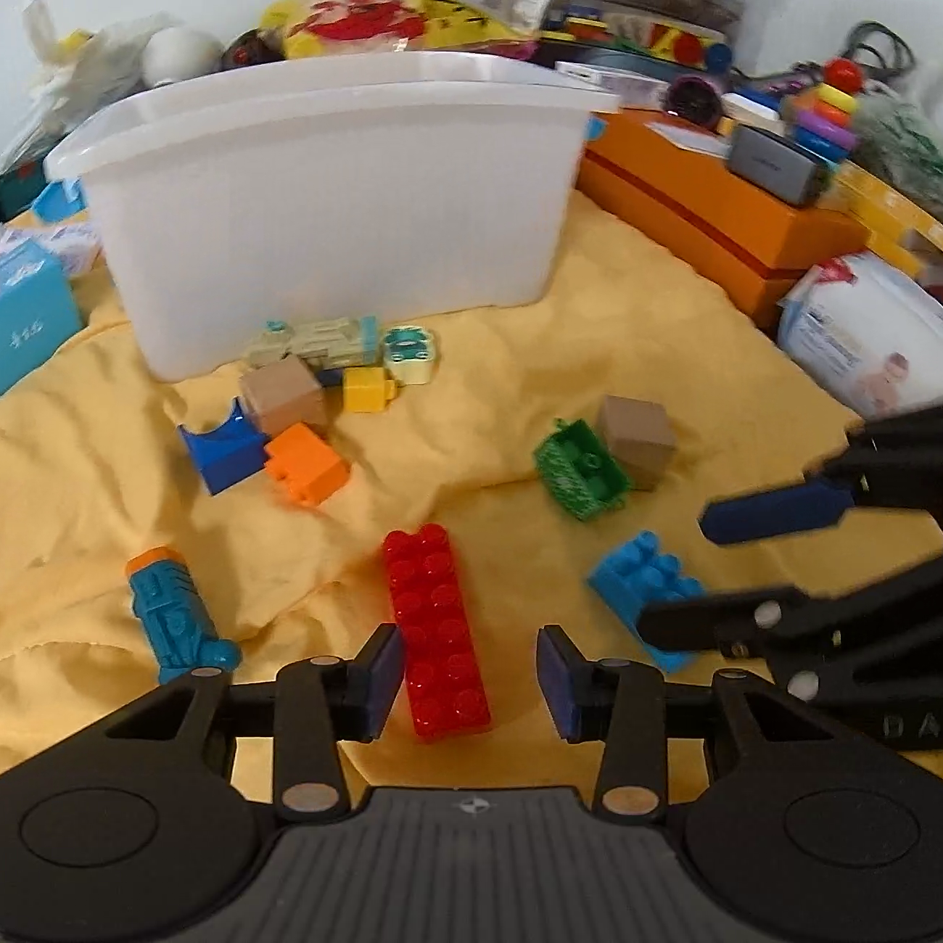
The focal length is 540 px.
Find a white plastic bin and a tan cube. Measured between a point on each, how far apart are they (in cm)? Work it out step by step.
White plastic bin: pixel (339, 204), depth ≈ 21.1 cm
Tan cube: pixel (637, 439), depth ≈ 21.4 cm
Gap in the image plane ≈ 16.8 cm
Depth gap = 21.4 − 21.1 = 0.3 cm
Total distance = √(gap in the image plane² + depth gap²) = √(16.8² + 0.3²) = 16.8 cm
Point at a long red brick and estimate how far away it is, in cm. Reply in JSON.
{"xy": [437, 632], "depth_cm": 16.7}
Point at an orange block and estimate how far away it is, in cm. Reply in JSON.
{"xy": [307, 465], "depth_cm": 20.9}
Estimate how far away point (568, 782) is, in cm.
15.8
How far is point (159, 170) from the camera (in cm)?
15.8
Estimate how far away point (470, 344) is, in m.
0.279
